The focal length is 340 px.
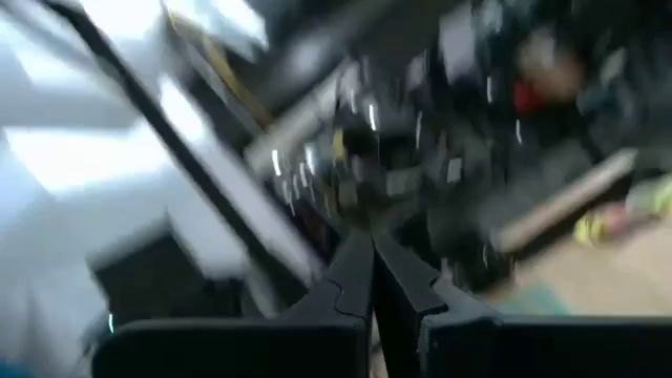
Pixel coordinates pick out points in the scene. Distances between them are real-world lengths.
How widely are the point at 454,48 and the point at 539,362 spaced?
2732 millimetres

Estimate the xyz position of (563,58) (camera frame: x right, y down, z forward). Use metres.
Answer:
(1.537, -0.913, 2.350)

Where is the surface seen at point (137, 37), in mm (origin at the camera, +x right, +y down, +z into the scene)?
(-1334, -985, 2185)

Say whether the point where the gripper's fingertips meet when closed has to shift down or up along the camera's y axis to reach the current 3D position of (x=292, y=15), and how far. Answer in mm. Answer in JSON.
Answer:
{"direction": "up", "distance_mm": 1260}

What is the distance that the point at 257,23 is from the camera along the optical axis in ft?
7.895

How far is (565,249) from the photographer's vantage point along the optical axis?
0.604 meters

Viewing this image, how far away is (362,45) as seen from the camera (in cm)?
244.0

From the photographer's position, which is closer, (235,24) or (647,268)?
(647,268)

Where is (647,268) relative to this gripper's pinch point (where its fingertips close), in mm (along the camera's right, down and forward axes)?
(403, 89, 349)

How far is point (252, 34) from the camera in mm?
2402

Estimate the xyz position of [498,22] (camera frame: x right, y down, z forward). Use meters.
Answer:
(1.100, -1.179, 2.389)

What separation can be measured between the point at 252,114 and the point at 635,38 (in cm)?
264.5

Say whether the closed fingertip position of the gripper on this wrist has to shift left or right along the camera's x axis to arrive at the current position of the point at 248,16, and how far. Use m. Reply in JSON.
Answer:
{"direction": "left", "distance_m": 0.678}

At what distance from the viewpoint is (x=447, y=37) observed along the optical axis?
243.8 cm

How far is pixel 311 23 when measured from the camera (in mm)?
2424

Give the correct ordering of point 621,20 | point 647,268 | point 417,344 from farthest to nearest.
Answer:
point 621,20
point 647,268
point 417,344

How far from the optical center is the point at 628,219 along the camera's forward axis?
55.9 centimetres

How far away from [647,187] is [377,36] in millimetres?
2163

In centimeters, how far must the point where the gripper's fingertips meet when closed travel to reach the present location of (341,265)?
3.2

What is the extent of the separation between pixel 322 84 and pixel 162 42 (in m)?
1.095

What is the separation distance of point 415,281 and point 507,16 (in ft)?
9.353

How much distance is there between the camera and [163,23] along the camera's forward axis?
2.205 meters

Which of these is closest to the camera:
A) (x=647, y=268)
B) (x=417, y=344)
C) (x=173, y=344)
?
(x=173, y=344)

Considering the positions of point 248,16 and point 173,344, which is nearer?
point 173,344

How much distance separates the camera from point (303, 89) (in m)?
2.437

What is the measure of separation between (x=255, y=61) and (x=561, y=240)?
2292 mm

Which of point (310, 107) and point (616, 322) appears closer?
point (616, 322)
